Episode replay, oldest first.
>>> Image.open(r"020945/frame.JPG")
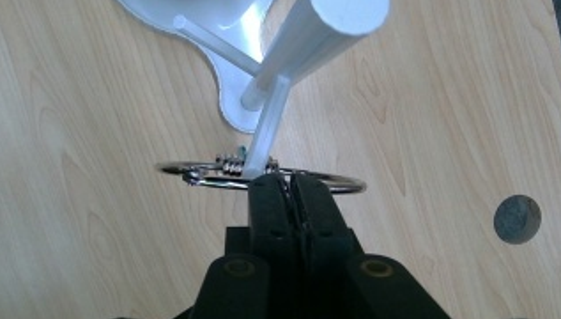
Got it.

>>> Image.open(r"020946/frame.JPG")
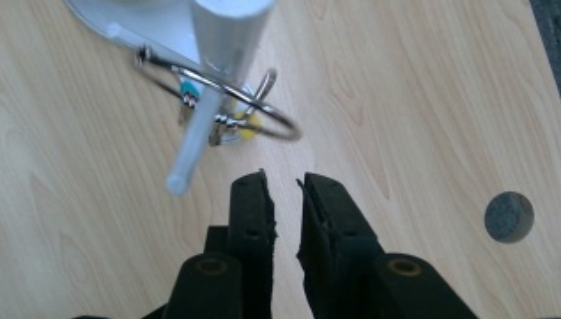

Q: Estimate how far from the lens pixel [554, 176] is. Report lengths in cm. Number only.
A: 38.3
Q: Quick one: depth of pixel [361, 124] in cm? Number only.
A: 35.1
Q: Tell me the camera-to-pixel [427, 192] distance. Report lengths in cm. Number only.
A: 36.2
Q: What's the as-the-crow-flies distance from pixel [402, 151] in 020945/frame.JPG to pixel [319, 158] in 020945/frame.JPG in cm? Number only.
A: 7.9
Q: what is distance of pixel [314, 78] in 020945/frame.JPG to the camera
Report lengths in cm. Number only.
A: 35.1
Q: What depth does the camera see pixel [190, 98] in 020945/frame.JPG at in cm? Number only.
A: 33.4
